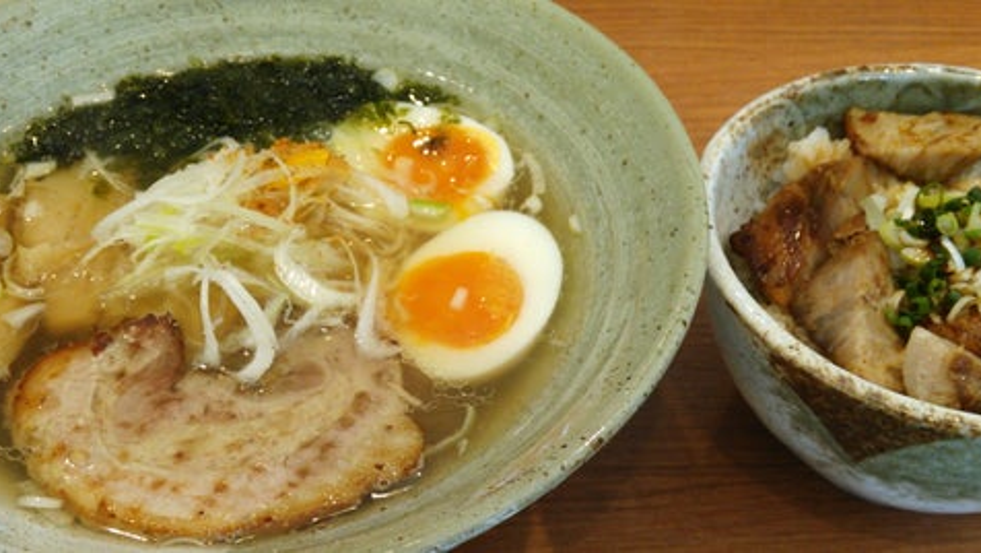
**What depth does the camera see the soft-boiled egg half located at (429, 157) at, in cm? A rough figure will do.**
40 centimetres.

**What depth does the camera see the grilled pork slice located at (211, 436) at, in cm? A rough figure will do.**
31 centimetres.

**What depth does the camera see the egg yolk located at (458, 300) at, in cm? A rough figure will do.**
35 centimetres.

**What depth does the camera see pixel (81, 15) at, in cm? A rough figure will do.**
39 centimetres.

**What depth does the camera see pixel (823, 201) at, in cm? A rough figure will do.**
35 centimetres.

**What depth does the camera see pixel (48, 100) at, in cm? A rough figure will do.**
39 centimetres.

